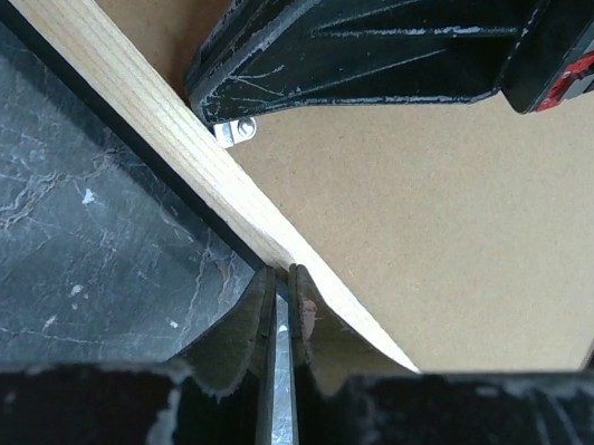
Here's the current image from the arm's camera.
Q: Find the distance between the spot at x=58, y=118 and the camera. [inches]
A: I'd say 4.9 in.
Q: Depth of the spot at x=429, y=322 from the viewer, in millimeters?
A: Estimated at 213 mm.
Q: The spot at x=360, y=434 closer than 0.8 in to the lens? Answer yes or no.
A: no
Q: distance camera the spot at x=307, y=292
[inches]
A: 4.6 in.
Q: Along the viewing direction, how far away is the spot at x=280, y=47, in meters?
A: Maybe 0.109 m.
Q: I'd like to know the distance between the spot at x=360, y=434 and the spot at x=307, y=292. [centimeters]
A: About 8.3 cm.
